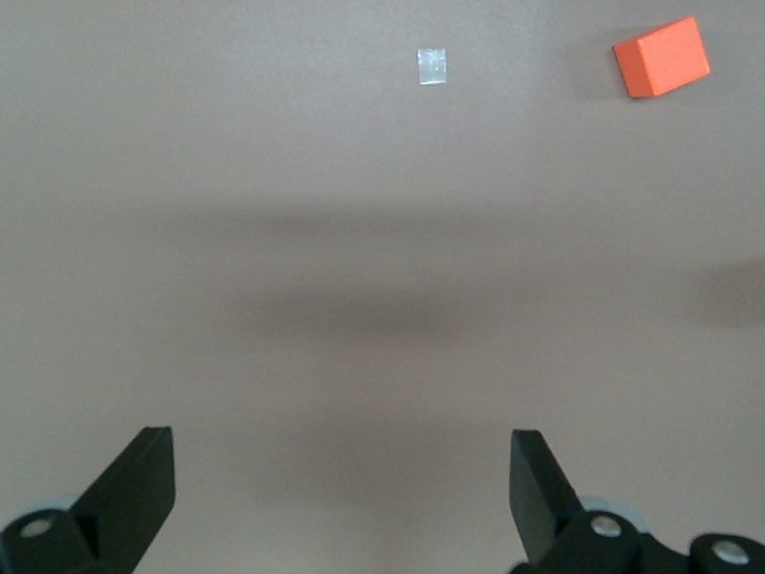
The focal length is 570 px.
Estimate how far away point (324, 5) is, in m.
0.49
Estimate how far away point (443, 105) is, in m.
0.51
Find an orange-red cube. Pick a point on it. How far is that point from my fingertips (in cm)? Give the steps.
Where the fingertips would meet: pixel (343, 442), depth: about 16.4 cm
Orange-red cube: pixel (665, 58), depth: about 46.6 cm
Ahead = object depth - fingertip depth = 46.6 - 16.4 = 30.2 cm
Right of the fingertips: about 24.5 cm
Down from the fingertips: about -20.0 cm
Total distance = sqrt(ahead^2 + right^2 + down^2) = sqrt(30.2^2 + 24.5^2 + (-20.0)^2) = 43.7 cm
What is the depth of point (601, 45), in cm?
50.3
